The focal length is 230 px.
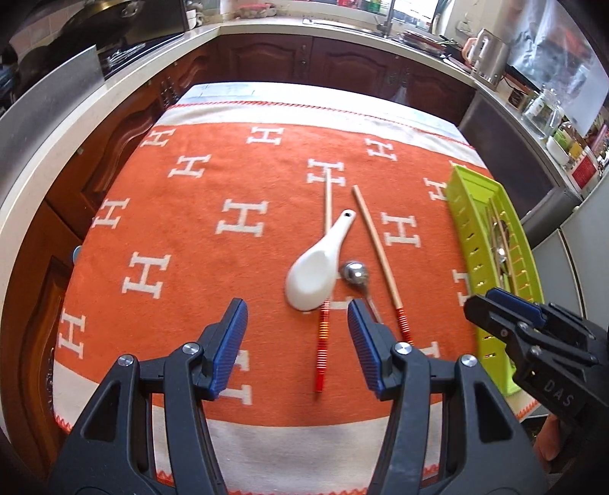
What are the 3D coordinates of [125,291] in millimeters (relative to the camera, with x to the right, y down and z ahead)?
(-166, 50, 176)

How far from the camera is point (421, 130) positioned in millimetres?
392

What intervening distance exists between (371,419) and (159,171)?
1.167 ft

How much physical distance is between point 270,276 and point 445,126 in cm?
54.9

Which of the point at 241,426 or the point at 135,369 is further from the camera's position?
the point at 241,426

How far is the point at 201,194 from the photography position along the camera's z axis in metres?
0.244

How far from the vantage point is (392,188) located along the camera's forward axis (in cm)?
28.1

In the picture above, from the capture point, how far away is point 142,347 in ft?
0.503

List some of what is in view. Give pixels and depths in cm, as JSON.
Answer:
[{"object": "red-banded handle", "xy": [322, 343], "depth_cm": 17.4}, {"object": "white ceramic soup spoon", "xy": [318, 272], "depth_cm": 19.3}, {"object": "small steel spoon", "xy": [356, 273], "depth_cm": 20.8}]

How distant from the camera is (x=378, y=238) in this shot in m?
0.237

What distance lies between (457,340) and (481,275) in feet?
0.249

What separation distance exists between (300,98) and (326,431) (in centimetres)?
49.4

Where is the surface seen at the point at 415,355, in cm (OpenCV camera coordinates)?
(4.3, 4.3, 7.1)

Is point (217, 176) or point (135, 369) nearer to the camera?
point (135, 369)

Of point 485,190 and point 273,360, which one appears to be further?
point 485,190

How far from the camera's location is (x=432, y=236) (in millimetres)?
249

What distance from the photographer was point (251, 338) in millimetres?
174

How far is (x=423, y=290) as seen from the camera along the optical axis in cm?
21.1
